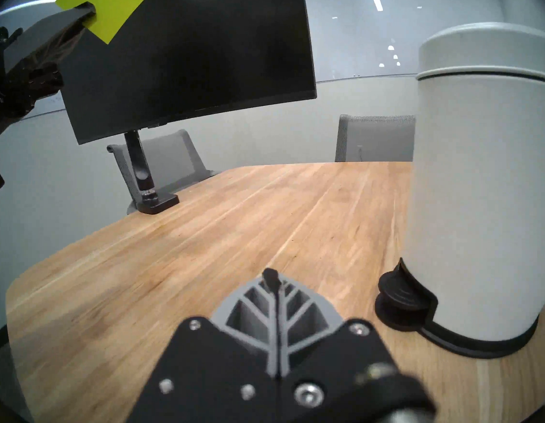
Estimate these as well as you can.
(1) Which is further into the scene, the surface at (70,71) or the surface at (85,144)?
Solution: That's the surface at (85,144).
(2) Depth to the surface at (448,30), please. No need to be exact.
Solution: Depth: 130 millimeters.
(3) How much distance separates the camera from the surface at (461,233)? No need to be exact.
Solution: It's about 165 millimeters away.
